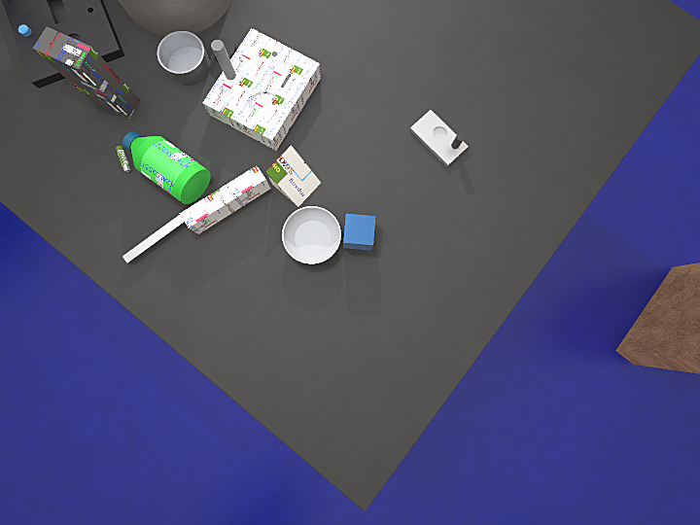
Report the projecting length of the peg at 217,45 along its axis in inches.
2.8 inches
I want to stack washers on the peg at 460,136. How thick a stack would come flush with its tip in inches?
1.2 inches
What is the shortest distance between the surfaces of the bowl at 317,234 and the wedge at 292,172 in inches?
0.9 inches
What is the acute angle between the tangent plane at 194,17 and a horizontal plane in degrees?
88 deg
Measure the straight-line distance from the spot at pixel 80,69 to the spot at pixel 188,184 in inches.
7.6 inches
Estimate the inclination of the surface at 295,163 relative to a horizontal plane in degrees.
46 deg
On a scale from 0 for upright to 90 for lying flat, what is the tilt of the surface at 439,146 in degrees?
90 deg
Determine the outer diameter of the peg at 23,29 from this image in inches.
0.6 inches
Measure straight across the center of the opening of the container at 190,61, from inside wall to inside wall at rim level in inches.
2.7 inches
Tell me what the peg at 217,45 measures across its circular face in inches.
0.7 inches
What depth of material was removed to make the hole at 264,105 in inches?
0.2 inches
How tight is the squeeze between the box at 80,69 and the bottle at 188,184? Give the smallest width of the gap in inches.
1.9 inches
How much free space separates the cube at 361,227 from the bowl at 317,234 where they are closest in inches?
0.2 inches
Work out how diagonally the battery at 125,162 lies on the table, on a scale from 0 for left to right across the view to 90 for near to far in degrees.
66 deg
